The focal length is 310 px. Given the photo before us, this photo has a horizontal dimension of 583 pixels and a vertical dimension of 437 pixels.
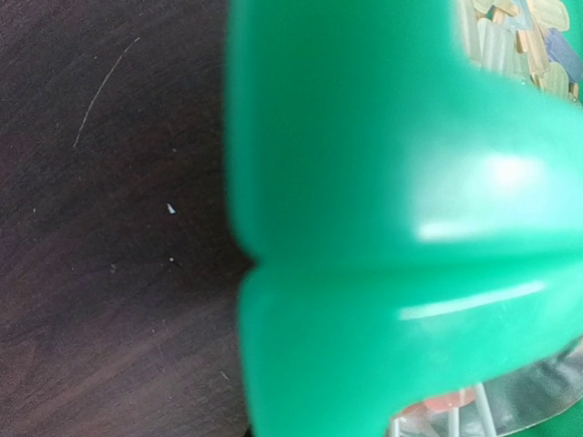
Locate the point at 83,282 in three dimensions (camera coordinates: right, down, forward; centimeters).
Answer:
(-10.0, 2.6, 11.7)

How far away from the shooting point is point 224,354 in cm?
13.5

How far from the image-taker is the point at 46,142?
102mm

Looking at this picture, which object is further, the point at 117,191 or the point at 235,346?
the point at 235,346

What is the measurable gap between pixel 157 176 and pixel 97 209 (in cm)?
3.2

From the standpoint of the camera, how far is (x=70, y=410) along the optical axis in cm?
12.6

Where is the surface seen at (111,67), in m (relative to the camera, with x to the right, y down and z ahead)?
(-0.081, -0.069, 0.103)

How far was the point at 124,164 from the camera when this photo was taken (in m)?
0.11

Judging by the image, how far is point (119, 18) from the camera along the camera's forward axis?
0.323ft

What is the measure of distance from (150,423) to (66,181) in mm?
136

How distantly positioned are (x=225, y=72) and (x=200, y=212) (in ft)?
0.20

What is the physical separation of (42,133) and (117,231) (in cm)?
6.1

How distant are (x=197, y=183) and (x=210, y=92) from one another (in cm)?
3.8

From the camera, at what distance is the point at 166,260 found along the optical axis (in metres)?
0.12

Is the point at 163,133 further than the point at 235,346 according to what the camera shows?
No

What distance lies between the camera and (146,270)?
0.400ft

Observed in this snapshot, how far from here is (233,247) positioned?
127mm

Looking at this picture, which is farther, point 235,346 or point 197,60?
point 235,346

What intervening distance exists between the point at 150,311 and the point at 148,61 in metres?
0.11

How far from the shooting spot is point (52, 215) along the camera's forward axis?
0.11 m

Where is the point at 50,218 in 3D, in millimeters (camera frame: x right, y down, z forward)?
(-114, -4, 109)
